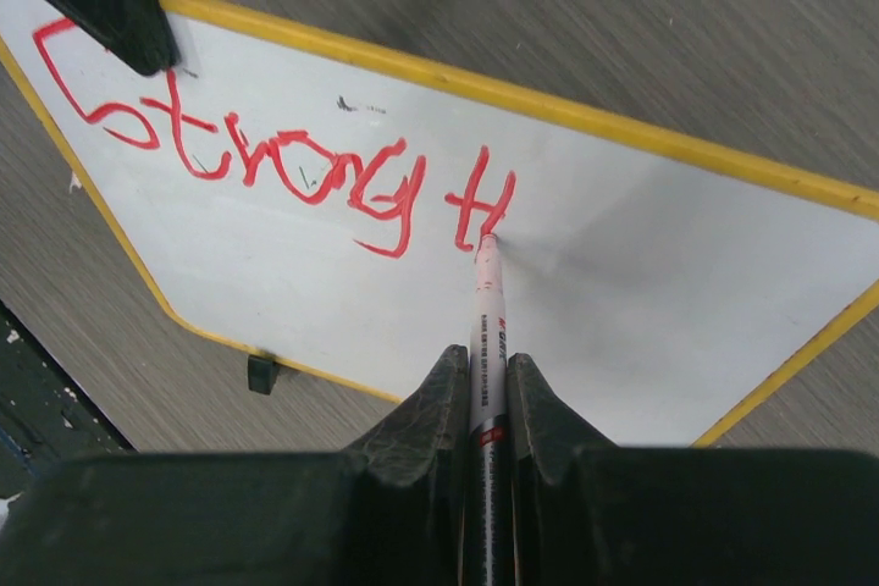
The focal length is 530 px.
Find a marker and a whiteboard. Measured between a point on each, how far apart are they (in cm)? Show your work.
Marker: pixel (486, 499), depth ≈ 10.0 cm
Whiteboard: pixel (299, 170), depth ≈ 18.4 cm
Offset in the image plane ≈ 10.7 cm
Depth offset = 18.4 - 10.0 = 8.4 cm
Distance = sqrt(offset in the image plane^2 + depth offset^2) = sqrt(10.7^2 + 8.4^2) = 13.6 cm
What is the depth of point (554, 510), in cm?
4.5
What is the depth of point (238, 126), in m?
0.176
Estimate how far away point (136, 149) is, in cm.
20.1
